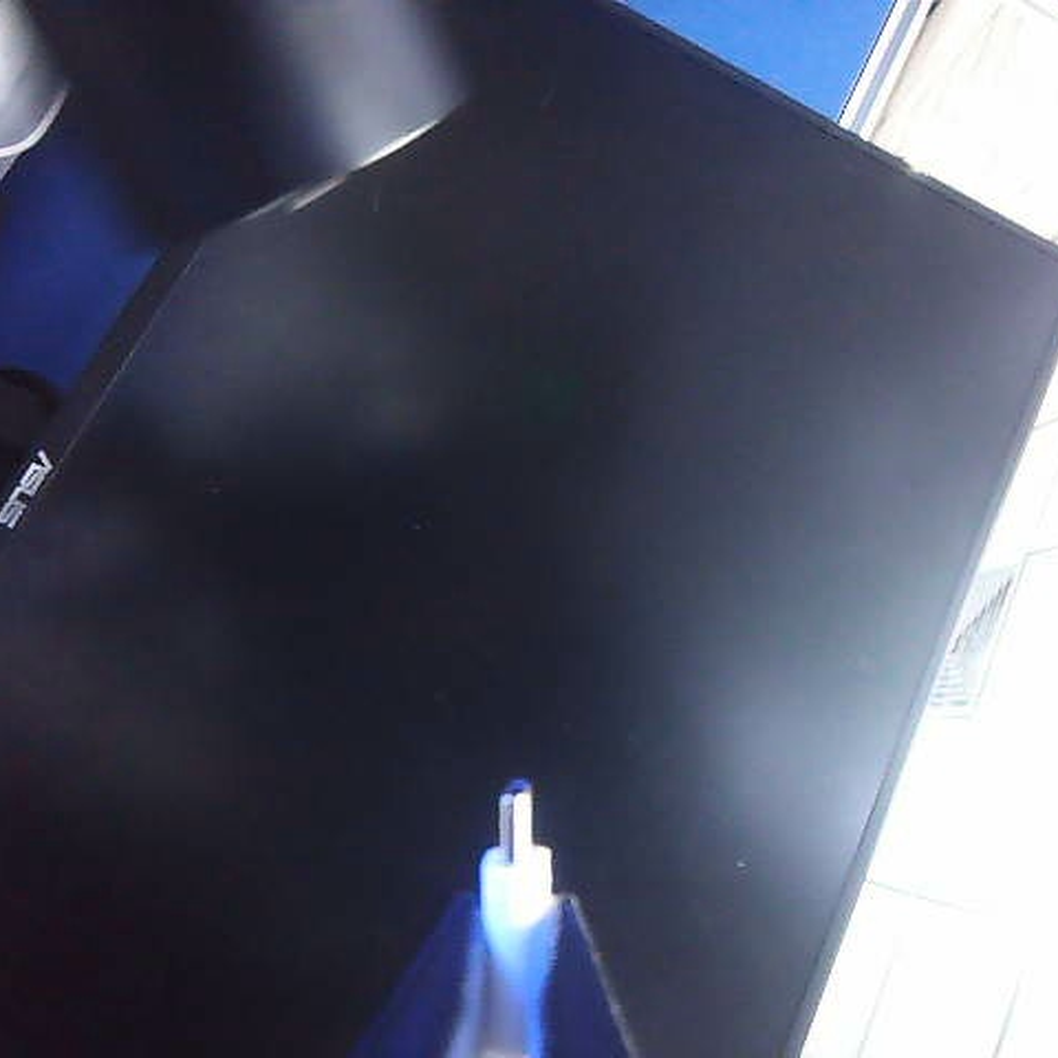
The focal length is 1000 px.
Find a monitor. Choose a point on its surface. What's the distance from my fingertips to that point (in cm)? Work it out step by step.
Where the fingertips would meet: pixel (512, 916), depth ~ 9.6 cm
Monitor: pixel (505, 486), depth ~ 40.4 cm
Ahead = object depth - fingertip depth = 40.4 - 9.6 = 30.8 cm
Right of the fingertips ~ -3.1 cm
Down from the fingertips ~ -5.3 cm
Total distance = sqrt(ahead**2 + right**2 + down**2) = sqrt(30.8**2 + (-3.1)**2 + (-5.3)**2) = 31.4 cm
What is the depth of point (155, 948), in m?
0.360
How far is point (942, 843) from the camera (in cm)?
275.0
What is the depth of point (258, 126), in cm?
15.4
